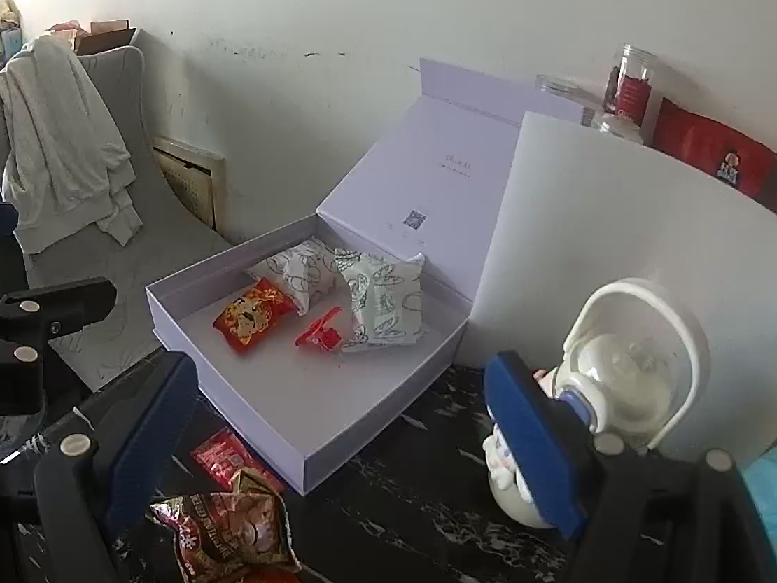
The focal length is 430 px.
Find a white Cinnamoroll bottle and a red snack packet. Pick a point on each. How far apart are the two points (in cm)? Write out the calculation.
White Cinnamoroll bottle: pixel (610, 388), depth ≈ 18.3 cm
Red snack packet: pixel (251, 311), depth ≈ 39.2 cm
Gap in the image plane ≈ 22.4 cm
Depth gap = 39.2 − 18.3 = 20.9 cm
Straight-line distance = √(gap in the image plane² + depth gap²) = √(22.4² + 20.9²) = 30.6 cm
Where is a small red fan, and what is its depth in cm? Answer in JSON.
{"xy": [317, 330], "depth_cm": 38.7}
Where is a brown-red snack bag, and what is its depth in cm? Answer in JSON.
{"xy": [225, 528], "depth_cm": 21.9}
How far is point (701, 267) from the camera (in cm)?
24.7
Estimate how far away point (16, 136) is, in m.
0.642
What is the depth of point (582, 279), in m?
0.316
